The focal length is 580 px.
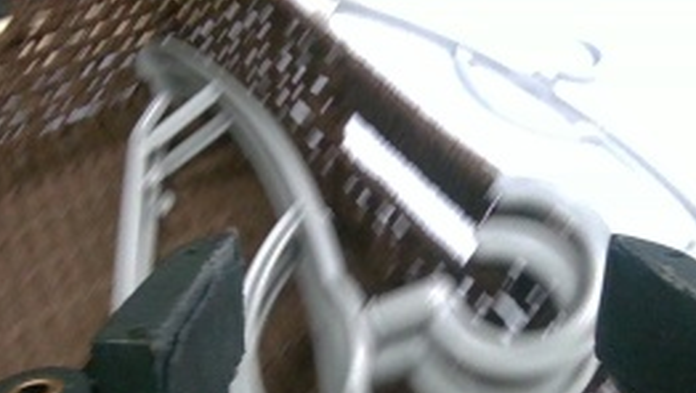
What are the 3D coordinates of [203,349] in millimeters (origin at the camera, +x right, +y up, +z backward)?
(-20, -21, -80)

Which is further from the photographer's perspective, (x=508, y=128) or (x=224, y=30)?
(x=508, y=128)

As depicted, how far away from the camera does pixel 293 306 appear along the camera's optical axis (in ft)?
0.929

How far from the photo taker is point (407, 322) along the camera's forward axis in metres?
0.194

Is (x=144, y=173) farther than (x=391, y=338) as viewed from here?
Yes

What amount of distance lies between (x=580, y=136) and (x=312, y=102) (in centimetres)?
21.7

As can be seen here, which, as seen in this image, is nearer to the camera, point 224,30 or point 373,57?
point 224,30

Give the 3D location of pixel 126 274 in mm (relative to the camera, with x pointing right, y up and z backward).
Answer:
(-106, -38, -279)

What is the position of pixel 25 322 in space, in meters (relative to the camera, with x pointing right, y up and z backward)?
(-0.147, -0.058, -0.265)

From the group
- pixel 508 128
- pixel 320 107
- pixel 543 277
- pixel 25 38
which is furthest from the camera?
pixel 508 128

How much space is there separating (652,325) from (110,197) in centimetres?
28.8

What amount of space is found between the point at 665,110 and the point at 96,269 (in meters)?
0.396

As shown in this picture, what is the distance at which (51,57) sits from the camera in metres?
0.309

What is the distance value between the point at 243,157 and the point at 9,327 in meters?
0.145

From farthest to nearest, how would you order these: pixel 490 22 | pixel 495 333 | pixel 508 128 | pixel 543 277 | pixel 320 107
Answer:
pixel 490 22 → pixel 508 128 → pixel 320 107 → pixel 495 333 → pixel 543 277

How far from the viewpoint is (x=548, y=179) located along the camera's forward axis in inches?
14.32

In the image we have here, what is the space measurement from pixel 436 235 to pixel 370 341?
0.204ft

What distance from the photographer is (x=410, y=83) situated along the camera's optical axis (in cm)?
40.8

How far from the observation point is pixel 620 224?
1.138 ft

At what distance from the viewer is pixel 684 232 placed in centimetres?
34.8

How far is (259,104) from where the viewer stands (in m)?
0.296

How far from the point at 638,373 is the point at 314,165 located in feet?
0.713

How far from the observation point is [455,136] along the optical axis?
0.206 m
